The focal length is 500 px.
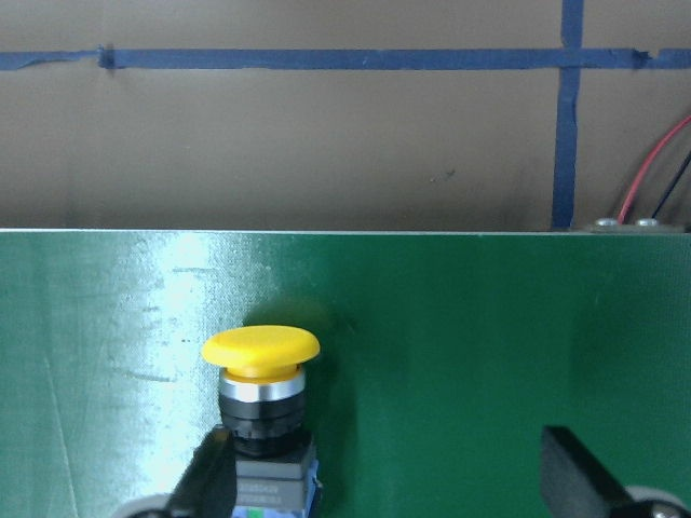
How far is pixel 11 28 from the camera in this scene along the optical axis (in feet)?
0.888

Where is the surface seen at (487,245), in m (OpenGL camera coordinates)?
(0.051, 0.005, -0.183)

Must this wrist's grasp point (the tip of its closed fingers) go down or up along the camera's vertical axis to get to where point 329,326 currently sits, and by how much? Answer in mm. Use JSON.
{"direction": "up", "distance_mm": 32}

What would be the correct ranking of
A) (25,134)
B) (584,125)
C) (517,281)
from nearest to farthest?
(517,281)
(584,125)
(25,134)

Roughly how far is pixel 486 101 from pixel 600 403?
0.490 ft

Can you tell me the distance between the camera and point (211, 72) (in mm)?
262

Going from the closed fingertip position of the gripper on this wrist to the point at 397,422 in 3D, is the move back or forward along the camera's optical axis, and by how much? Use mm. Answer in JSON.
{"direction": "forward", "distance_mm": 28}

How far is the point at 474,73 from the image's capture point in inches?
9.86

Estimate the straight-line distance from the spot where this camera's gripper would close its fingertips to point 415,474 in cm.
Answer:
3.9

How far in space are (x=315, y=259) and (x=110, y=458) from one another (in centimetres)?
11.4

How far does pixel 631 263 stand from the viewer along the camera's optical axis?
17.9 cm

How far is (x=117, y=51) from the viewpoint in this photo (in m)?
0.266

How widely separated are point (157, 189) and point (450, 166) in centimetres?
15.3

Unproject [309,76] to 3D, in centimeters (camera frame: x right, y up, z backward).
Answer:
(-2.0, 9.4, -25.8)

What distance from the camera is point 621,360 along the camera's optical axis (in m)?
0.181

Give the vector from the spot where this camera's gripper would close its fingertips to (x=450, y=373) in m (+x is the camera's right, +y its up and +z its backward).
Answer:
(0.026, 0.015, -0.026)

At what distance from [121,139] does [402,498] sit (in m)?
0.222

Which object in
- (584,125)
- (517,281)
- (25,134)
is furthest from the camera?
(25,134)

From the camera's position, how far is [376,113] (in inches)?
10.04

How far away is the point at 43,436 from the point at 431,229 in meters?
0.193

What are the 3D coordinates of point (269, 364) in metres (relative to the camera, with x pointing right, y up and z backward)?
(-0.026, -0.036, -0.170)

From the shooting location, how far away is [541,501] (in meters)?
0.184

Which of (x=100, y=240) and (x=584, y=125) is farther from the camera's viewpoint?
(x=584, y=125)

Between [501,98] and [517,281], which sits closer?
[517,281]

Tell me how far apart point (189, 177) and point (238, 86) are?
0.176 feet

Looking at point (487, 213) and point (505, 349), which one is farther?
point (487, 213)

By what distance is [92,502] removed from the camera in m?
0.199
